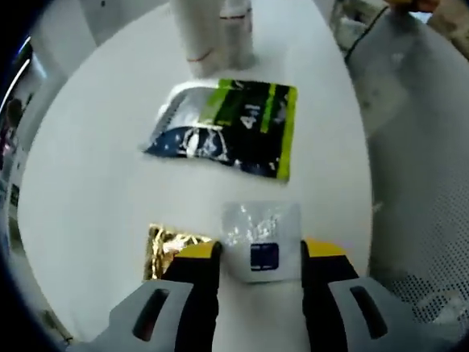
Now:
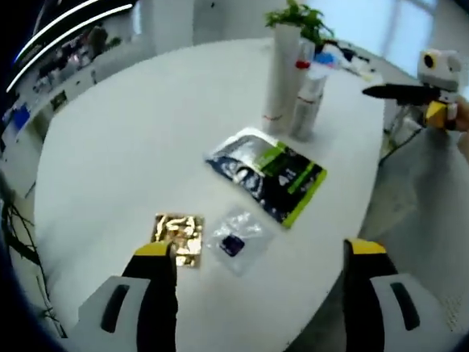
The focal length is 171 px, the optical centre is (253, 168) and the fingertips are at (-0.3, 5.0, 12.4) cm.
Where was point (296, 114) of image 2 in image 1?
[227, 38]
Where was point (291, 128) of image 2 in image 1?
[228, 59]
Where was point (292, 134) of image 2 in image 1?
[232, 64]
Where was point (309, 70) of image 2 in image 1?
out of view
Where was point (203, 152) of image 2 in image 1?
[138, 145]
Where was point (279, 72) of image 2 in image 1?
[185, 0]
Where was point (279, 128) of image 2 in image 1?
[214, 66]
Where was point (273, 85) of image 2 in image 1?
[184, 18]
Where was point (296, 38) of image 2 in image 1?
out of view
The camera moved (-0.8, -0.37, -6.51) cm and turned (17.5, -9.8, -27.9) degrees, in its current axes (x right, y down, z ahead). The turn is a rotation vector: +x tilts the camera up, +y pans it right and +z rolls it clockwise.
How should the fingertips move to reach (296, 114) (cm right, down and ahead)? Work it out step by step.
Match in image 1: (227, 38)
Lens distortion: too large to triangulate
Estimated depth ≈ 25.9 cm
Right of the camera ≈ 6.8 cm
Down from the camera ≈ -8.7 cm
From the fingertips = (right, down, depth) - fingertips = (6.8, -8.7, 25.9) - (-0.3, 5.0, 12.4) = (7.1, -13.7, 13.5) cm
If I closed now, would that point be between the fingertips? no
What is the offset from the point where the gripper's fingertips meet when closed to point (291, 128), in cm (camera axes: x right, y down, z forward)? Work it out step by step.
Match in image 1: (228, 59)
Lens distortion: too large to triangulate
Estimated depth ≈ 28.7 cm
Right of the camera ≈ 6.5 cm
Down from the camera ≈ -6.9 cm
From the fingertips = (right, down, depth) - fingertips = (6.5, -6.9, 28.7) - (-0.3, 5.0, 12.4) = (6.8, -11.9, 16.3) cm
If I closed now, would that point be between the fingertips? no
